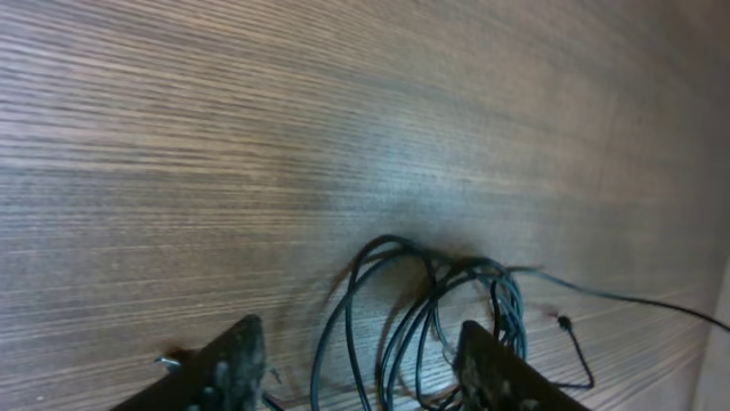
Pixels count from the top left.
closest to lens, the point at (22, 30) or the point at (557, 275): the point at (22, 30)
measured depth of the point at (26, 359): 137 millimetres
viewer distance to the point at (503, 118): 257 millimetres
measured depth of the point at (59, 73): 129 millimetres
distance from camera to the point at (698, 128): 452 millimetres
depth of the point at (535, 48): 265 millimetres
